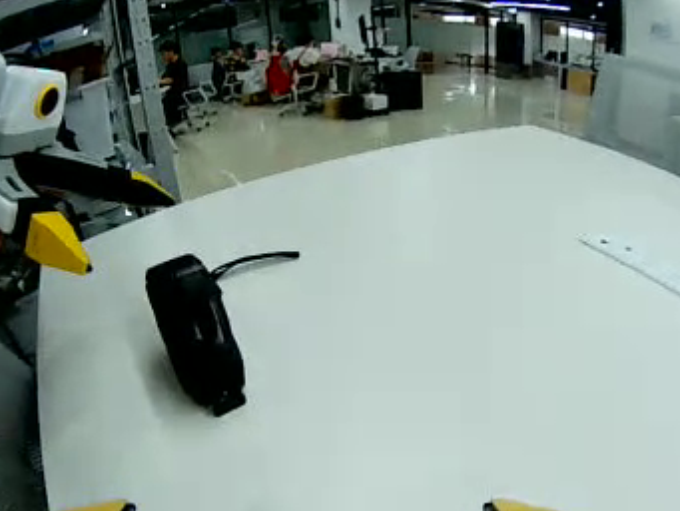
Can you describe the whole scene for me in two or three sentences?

A large white table fills most of the view, holding a black object with a thin cord or strap and a flat white strip at the right. White, black and yellow robot parts are at the left, and yellow tips peek in along the bottom edge. Beyond the table is an office with a shiny floor, chairs, desks and some people.

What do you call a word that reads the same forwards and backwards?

A palindrome

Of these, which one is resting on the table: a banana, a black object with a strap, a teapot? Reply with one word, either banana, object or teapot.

Object

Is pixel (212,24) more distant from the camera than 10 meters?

no

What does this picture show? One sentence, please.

A black object with a thin strap or cord lies on a white table, with robot parts at the left and an office behind.

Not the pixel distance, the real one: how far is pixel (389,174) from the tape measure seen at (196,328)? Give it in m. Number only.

0.486

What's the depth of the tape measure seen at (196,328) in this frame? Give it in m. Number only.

0.258

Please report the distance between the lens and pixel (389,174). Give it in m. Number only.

0.676

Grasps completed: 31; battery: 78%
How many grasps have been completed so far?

31 grasps

